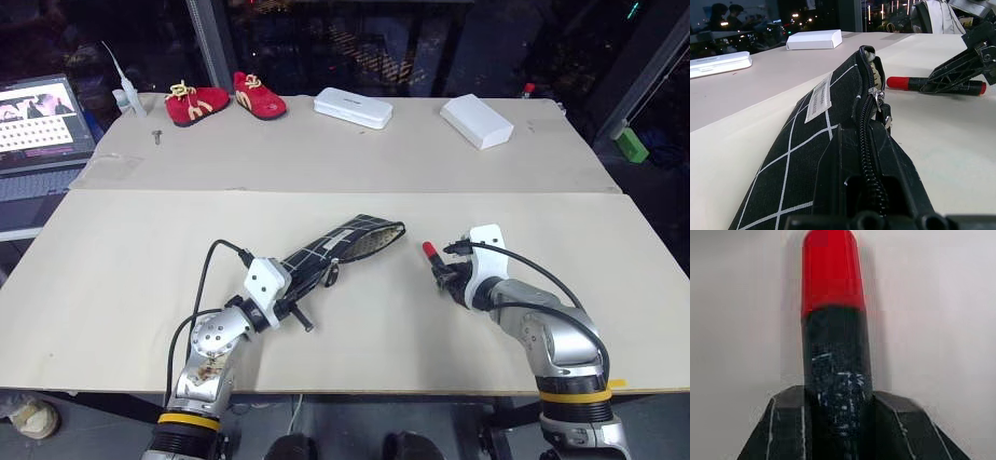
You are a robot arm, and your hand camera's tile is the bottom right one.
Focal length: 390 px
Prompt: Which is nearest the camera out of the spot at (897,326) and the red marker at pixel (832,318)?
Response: red marker at pixel (832,318)

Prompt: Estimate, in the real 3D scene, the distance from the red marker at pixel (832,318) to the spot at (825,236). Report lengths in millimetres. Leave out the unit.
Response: 28

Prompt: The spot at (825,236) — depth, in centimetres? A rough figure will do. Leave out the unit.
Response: 11

